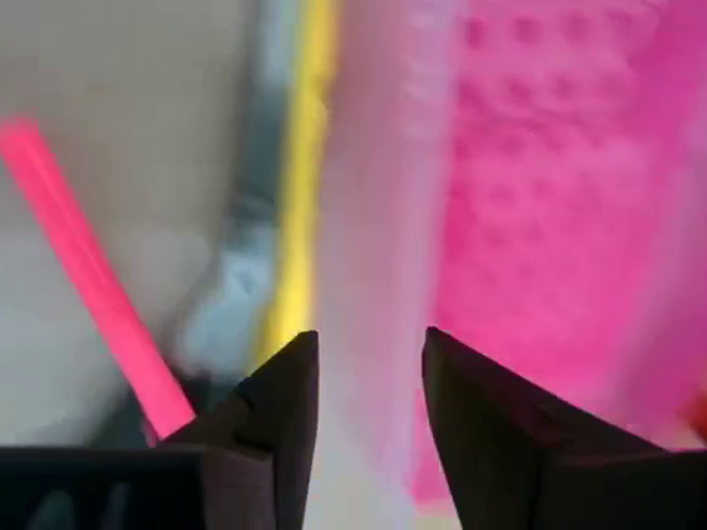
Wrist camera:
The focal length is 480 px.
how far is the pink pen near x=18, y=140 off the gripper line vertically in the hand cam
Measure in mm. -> 46 millimetres up
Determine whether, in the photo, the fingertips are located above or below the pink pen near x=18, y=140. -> Below
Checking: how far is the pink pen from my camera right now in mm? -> Approximately 100 millimetres
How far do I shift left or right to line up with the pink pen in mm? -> 75 millimetres left
